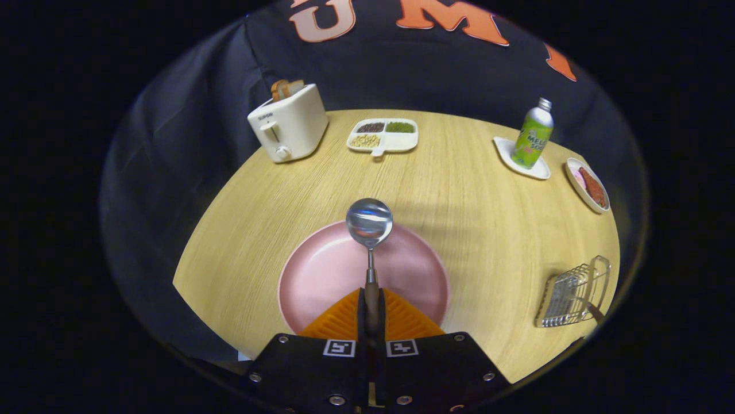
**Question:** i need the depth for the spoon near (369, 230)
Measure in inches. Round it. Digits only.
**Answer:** 6

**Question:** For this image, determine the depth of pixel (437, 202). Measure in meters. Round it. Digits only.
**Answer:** 0.30

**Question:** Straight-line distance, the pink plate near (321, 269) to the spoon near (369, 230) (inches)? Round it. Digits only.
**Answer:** 5

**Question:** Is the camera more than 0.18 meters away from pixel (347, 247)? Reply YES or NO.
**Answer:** YES.

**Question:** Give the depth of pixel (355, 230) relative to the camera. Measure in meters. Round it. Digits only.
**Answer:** 0.17

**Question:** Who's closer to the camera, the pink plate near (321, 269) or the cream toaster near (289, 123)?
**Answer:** pink plate

